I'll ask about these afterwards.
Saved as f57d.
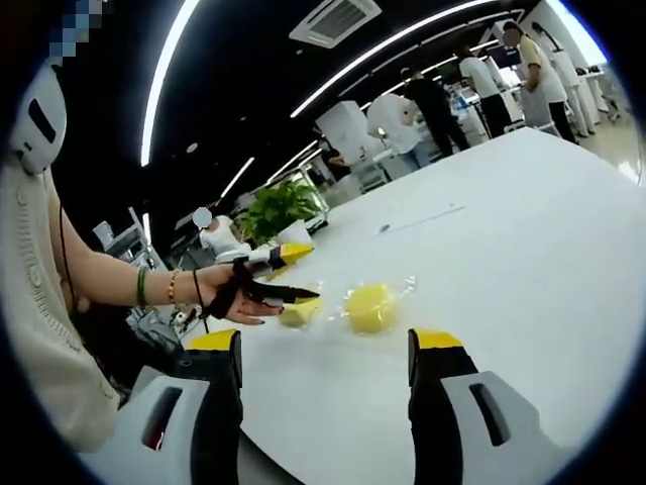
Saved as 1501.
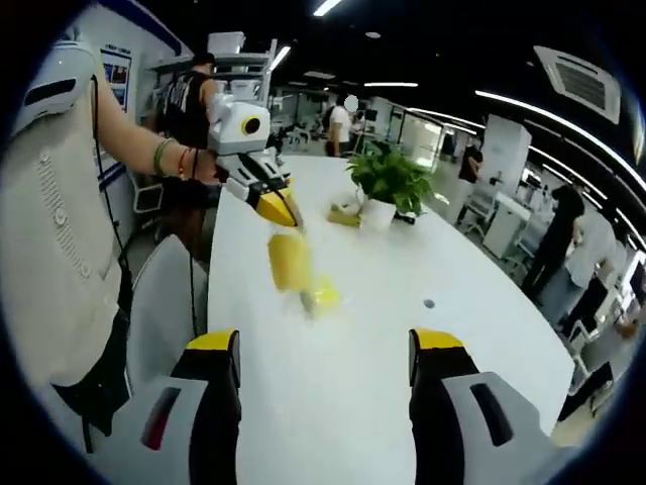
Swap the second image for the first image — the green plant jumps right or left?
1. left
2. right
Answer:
1
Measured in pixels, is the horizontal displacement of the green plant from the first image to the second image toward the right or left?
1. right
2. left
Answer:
1
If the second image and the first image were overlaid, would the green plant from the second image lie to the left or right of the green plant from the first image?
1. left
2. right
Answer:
2
